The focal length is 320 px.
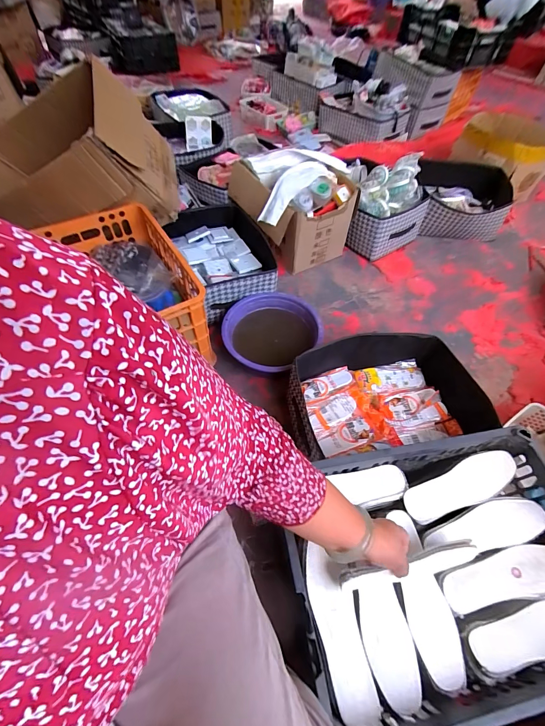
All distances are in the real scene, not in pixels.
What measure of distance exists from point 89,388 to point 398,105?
6.941ft

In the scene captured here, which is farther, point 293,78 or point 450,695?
point 293,78

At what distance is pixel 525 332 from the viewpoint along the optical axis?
1.13m

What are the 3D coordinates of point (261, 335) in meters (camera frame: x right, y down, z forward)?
(-0.036, -0.089, 1.024)

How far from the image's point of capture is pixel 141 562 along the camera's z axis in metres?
0.20

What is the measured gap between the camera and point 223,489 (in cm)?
28.7

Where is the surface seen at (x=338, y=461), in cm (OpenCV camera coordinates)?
(11.6, 17.3, 56.4)

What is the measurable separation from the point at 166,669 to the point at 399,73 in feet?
8.54

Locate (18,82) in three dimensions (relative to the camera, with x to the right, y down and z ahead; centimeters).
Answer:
(-103.9, -114.6, 131.0)

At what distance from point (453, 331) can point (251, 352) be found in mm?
704

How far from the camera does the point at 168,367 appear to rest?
0.569ft

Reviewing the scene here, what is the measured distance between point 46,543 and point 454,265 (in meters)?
1.52

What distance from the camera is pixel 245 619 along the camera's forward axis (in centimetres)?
30.9

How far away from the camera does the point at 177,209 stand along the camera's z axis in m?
1.04

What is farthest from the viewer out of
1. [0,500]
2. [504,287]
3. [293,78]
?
[293,78]

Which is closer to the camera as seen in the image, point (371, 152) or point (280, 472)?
point (280, 472)

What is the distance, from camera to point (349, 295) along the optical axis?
1189mm

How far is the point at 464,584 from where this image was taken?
52.0 centimetres

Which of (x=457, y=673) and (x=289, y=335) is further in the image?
(x=289, y=335)

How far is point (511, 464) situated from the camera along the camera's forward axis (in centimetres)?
61.7

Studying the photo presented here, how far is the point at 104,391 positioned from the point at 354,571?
466mm

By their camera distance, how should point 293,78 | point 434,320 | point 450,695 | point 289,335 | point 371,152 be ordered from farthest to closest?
point 293,78 → point 371,152 → point 434,320 → point 289,335 → point 450,695

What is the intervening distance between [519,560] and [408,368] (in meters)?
0.51
